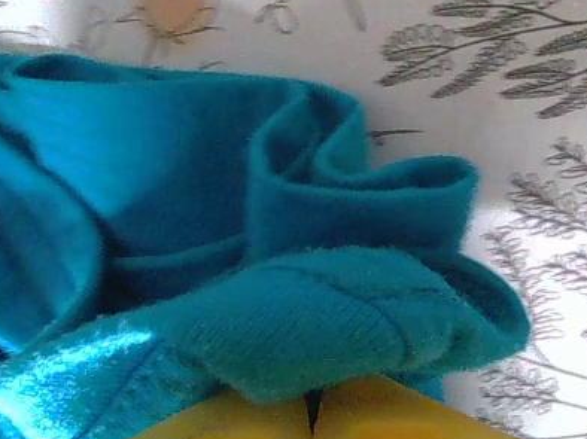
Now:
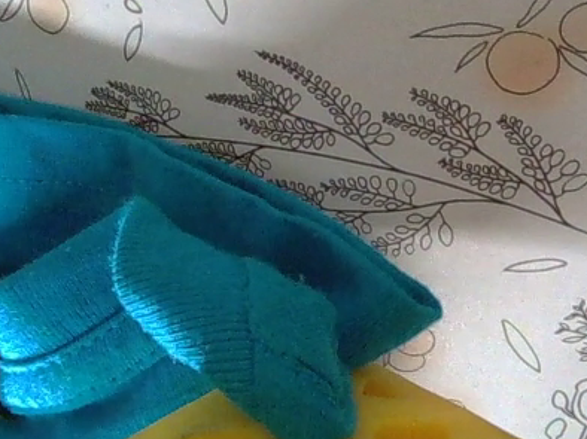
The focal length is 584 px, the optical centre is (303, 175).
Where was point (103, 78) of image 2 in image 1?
out of view
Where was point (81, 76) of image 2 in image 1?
out of view
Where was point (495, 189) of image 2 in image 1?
out of view
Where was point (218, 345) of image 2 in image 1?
moved
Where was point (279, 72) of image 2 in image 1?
out of view
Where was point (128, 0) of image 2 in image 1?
out of view
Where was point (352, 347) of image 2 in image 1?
moved
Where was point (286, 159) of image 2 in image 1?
out of view
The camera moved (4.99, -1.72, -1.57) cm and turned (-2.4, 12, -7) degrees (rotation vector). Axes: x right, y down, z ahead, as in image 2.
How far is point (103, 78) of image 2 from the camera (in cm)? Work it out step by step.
Same point in image 1: out of view, so can't triangulate
Estimated depth ≈ 11.7 cm
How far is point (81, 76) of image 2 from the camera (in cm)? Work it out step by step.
Same point in image 1: out of view, so can't triangulate
Estimated depth ≈ 11.8 cm
